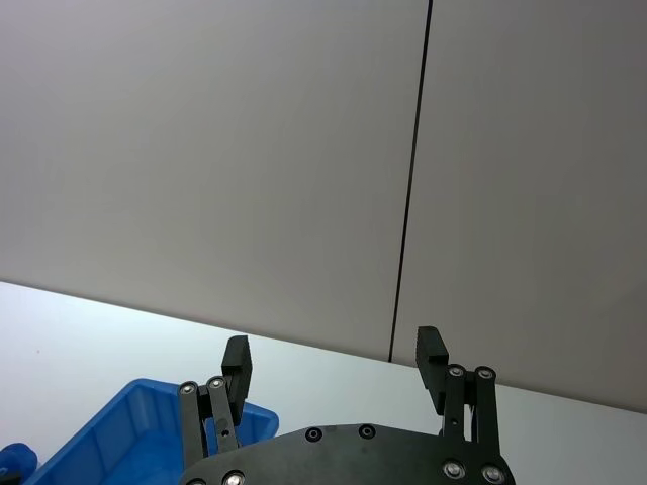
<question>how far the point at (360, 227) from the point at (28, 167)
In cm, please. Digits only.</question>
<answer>54.3</answer>
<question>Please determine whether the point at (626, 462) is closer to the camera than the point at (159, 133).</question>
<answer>yes</answer>
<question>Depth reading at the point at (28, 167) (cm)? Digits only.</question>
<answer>63.3</answer>
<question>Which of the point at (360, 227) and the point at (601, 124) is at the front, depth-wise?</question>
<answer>point at (601, 124)</answer>
